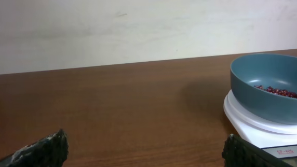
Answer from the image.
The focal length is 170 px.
the bowl at (273, 85)–pixel (36, 79) distance: 67.3 cm.
far object pixel (36, 79) vs the bowl at (273, 85): Pixel (36, 79).
pixel (36, 106)/pixel (59, 8) closer to camera: Pixel (36, 106).
depth reading for pixel (45, 64): 61.1 cm.
depth at pixel (77, 36): 56.9 cm.
